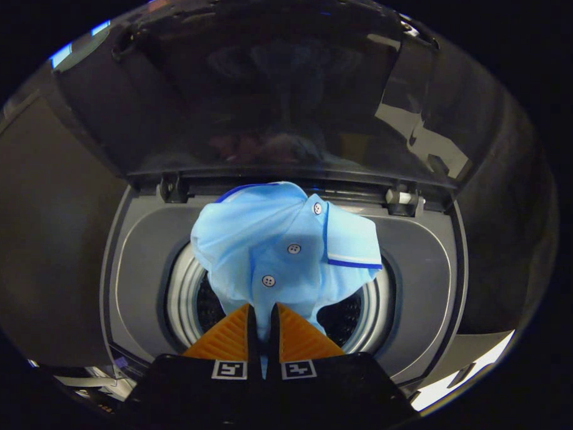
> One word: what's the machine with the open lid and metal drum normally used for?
Washing
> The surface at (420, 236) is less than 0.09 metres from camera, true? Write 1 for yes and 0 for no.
0
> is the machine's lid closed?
No, it's open.
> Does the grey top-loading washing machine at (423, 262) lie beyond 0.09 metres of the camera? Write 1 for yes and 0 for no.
1
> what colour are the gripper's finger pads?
The finger pads are orange.
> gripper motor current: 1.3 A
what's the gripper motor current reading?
1.3 A
